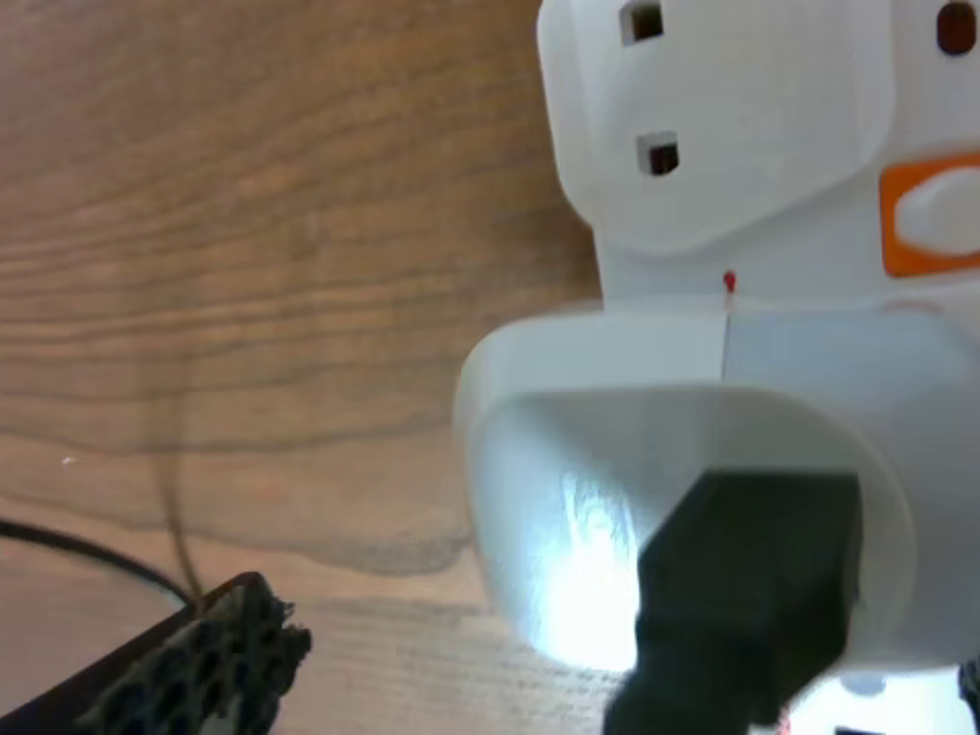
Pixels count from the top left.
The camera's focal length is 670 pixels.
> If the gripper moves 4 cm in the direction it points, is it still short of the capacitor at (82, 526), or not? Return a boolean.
Capacitor not visible
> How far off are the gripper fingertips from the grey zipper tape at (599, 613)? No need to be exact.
Not visible
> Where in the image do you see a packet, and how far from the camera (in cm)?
No packet visible
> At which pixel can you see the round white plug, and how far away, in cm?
(780, 431), 7 cm
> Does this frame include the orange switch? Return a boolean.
True
